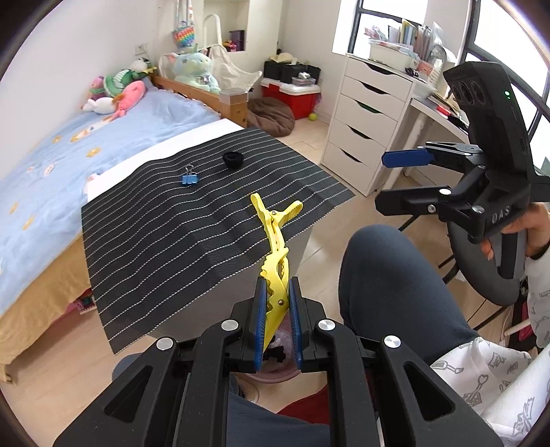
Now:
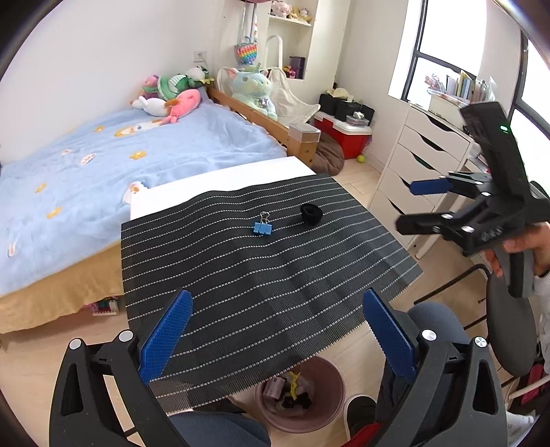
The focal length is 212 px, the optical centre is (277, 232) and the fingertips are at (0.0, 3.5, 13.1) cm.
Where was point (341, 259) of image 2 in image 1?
[262, 192]
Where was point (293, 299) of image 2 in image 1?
[215, 229]
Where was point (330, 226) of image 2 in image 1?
[252, 167]
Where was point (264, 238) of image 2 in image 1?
[191, 187]
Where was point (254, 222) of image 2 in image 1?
[182, 176]
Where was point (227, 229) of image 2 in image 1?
[160, 186]
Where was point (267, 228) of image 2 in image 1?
[193, 178]
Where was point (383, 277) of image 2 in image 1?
[306, 202]
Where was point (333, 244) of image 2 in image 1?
[254, 181]
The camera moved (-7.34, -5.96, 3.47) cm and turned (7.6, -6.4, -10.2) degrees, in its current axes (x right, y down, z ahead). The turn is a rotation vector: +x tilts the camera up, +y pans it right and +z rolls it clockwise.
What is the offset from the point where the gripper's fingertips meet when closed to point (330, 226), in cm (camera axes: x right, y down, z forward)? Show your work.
In image 1: (252, 167)
Lens distortion: small
Without the rotation = (252, 167) rotated by (-7.6, 6.4, 10.2) degrees = (285, 196)
Shift in x = 285 - 330 = -45 px
Pixels from centre = 285 - 277 = 8 px
Depth = (focal length * move right - pixels from centre * move ahead) / shift = (212 * (-7.34) - 8 * 3.47) / (-45) = (-1556.08 - 27.76) / (-45) = -1583.84 / (-45) = 35.2 cm
Right of the camera ≈ 8.9 cm
Down from the camera ≈ -1.2 cm
Offset = (right, down, depth) - fingertips = (8.9, -1.2, 35.2) - (0.0, 3.5, 13.1) = (8.9, -4.7, 22.1) cm
Between the fingers? no
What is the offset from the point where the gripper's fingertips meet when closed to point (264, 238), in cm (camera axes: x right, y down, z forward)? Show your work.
In image 1: (191, 187)
Lens distortion: too large to triangulate
Depth ≈ 31.0 cm
Right of the camera = (x - centre x) * depth / focal length = (264 - 277) * 31.0 / 212 = -1.9 cm
Down from the camera = (y - centre y) * depth / focal length = (238 - 232) * 31.0 / 212 = 0.9 cm
Offset = (right, down, depth) - fingertips = (-1.9, 0.9, 31.0) - (0.0, 3.5, 13.1) = (-1.9, -2.6, 17.9) cm
Between the fingers? no
